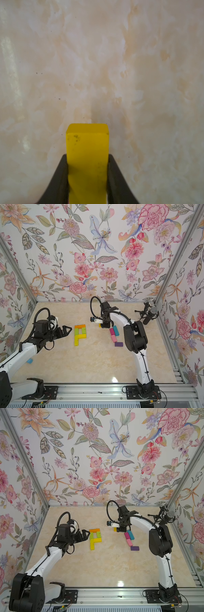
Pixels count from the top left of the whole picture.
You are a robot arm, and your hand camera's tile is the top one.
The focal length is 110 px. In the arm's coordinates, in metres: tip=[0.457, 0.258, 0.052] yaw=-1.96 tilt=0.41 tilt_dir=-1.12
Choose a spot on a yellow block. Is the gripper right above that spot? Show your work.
Yellow block: at (87, 141)
Going straight down, the gripper lands at: (91, 163)
Error right in the picture ~ -0.008 m
Error up in the picture ~ 0.029 m
Picture right, in the arm's axes = (cos(yaw), sin(yaw)) = (cos(-1.96), sin(-1.96)) = (-0.379, -0.925)
Picture up, in the arm's axes = (-sin(yaw), cos(yaw)) = (0.925, -0.379)
Move = error right * picture right + error up * picture up = -0.008 * (-0.379, -0.925) + 0.029 * (0.925, -0.379) = (0.030, -0.004) m
New position = tip + move = (0.457, 0.258) + (0.030, -0.004) = (0.487, 0.254) m
Distance to move = sqrt(0.030**2 + (-0.004)**2) = 0.030 m
Lined up (within 0.02 m)? 0.030 >= 0.02, so no
